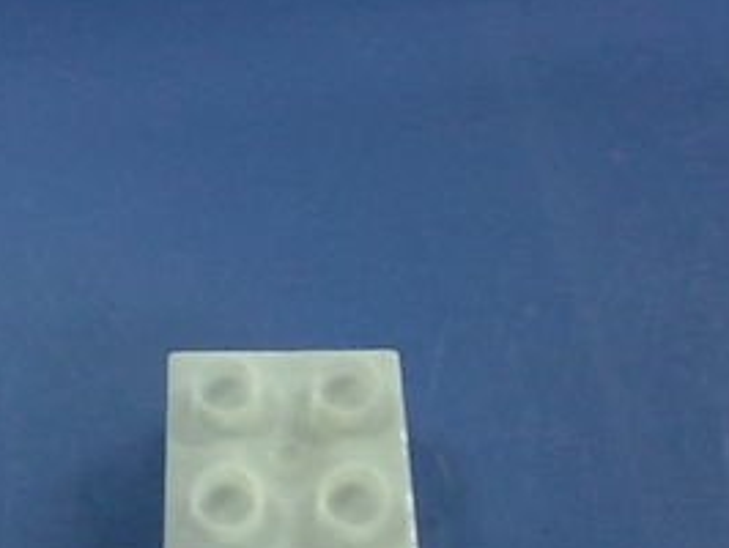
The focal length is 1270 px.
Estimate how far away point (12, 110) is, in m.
0.23
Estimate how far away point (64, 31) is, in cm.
24.0
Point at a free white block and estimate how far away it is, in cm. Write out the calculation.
Pixel: (286, 458)
Endpoints: (169, 461), (407, 456)
Apparent size = √((407 − 169)² + (461 − 456)²) = 238 px
Actual size ≈ 3.1 cm
Depth = focal length × actual size ÷ apparent size = 1270 × 3.1 ÷ 238 = 16.5 cm
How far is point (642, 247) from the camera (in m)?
0.21
